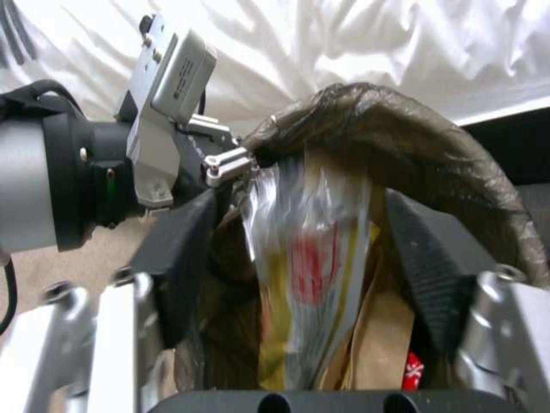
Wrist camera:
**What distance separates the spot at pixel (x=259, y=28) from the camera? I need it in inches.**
About 17.0 in

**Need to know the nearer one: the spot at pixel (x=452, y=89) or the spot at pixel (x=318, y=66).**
The spot at pixel (x=452, y=89)

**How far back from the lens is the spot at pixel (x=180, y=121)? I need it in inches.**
About 9.5 in

